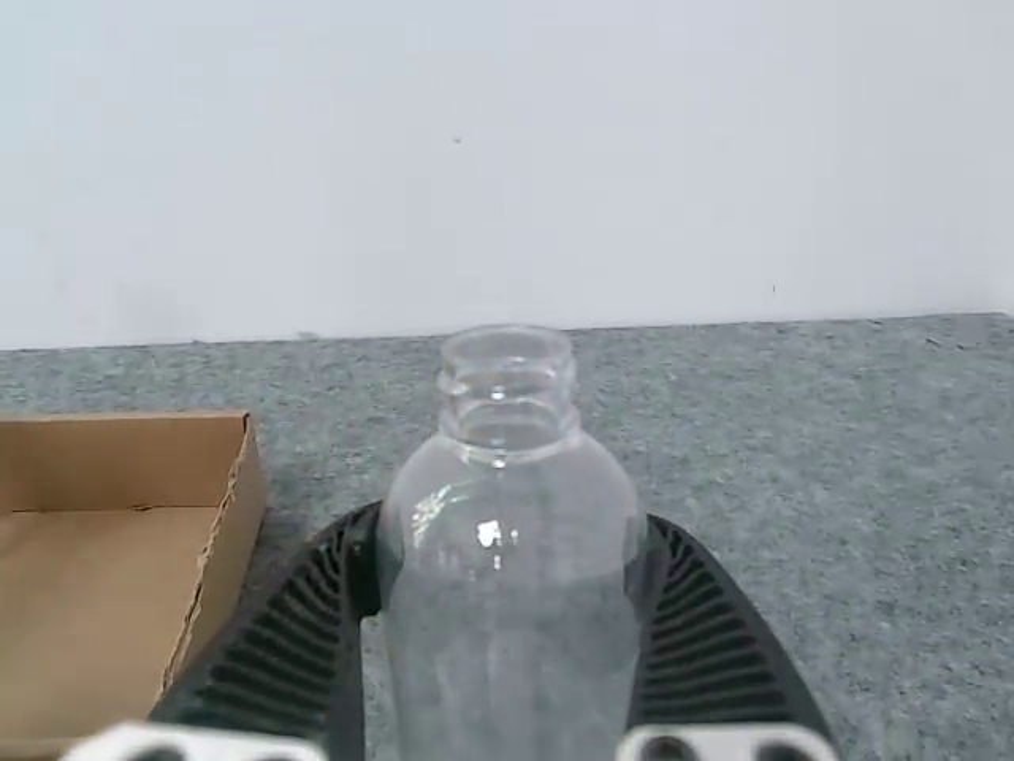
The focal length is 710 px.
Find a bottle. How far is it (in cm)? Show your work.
Pixel: (512, 530)
Opposite edges: (377, 543), (645, 543)
Size in pixels = 645 - 377 = 268 px
Physical size ≈ 4.4 cm
Distance from the camera = focal length * physical size / size in pixels = 710 * 4.4 / 268 = 11.7 cm
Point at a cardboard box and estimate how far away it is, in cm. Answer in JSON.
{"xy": [132, 514], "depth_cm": 34.9}
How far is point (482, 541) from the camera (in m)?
0.11
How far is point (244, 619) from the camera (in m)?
0.09
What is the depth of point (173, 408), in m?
0.43
